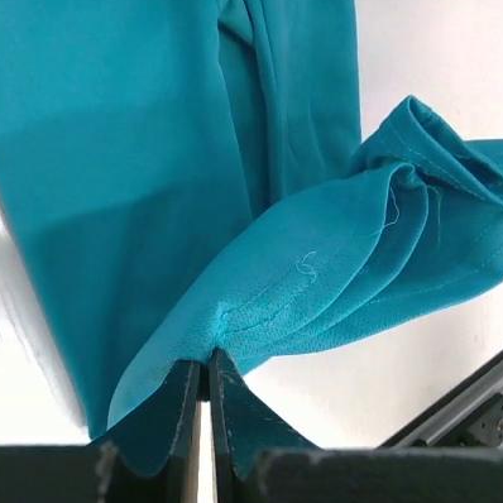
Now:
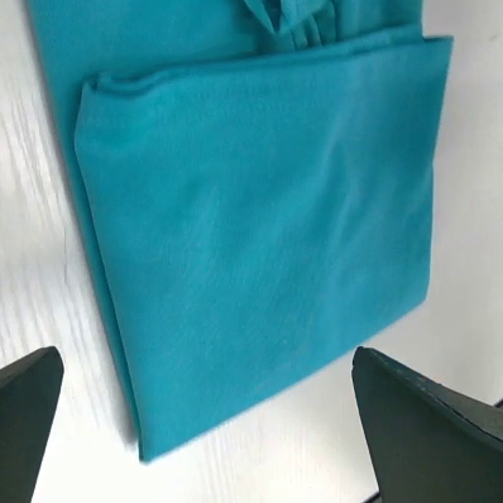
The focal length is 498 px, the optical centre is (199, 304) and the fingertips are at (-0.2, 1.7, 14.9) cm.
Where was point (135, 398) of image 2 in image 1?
[74, 386]
